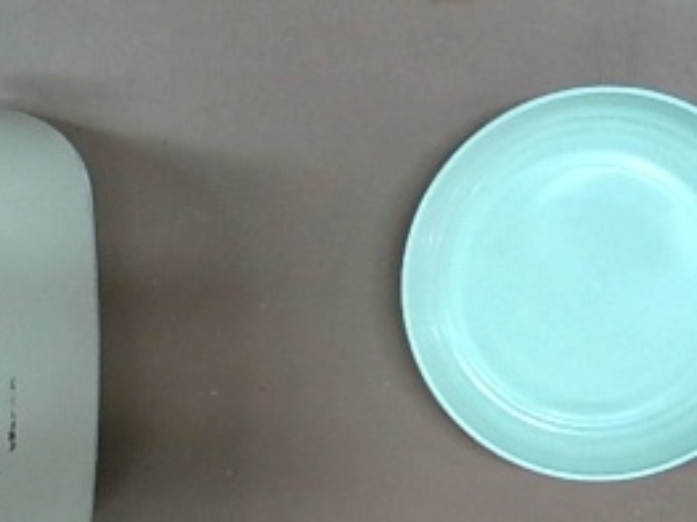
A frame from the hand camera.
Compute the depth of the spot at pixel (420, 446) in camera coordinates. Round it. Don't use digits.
fifty-five centimetres
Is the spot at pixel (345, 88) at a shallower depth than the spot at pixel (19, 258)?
no
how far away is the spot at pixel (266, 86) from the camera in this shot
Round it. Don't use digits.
fifty-three centimetres
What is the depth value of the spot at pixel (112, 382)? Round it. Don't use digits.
fifty-six centimetres
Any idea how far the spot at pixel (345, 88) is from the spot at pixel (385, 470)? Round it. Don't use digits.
twenty centimetres
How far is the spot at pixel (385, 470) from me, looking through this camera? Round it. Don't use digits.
fifty-five centimetres
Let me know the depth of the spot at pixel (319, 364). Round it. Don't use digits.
fifty-five centimetres
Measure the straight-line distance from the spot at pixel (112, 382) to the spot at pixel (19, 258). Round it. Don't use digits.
fourteen centimetres
